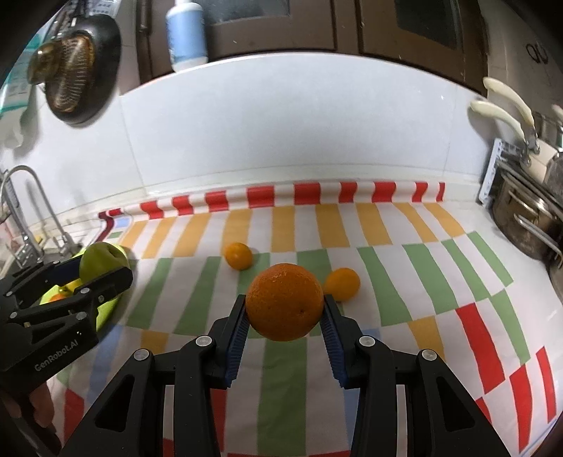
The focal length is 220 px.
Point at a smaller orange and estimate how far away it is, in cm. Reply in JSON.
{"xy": [343, 283], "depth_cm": 20.0}
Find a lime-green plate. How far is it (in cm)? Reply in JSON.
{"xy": [104, 313], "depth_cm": 18.2}
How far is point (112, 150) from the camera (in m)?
0.284
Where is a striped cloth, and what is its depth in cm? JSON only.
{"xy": [444, 284], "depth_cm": 21.0}
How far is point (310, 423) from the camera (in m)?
0.123
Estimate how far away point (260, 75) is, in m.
0.240
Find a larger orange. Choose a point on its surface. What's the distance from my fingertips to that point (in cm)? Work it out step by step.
Where the fingertips would meet: pixel (286, 301), depth ≈ 12.9 cm
Larger orange: pixel (284, 297), depth ≈ 9.8 cm
Forward = object depth − fingertip depth = 9.8 − 12.9 = -3.1 cm
Right of the fingertips ≈ -0.1 cm
Down from the fingertips ≈ -1.1 cm
Total distance = √(forward² + right² + down²) = √((-3.1)² + (-0.1)² + (-1.1)²) = 3.3 cm
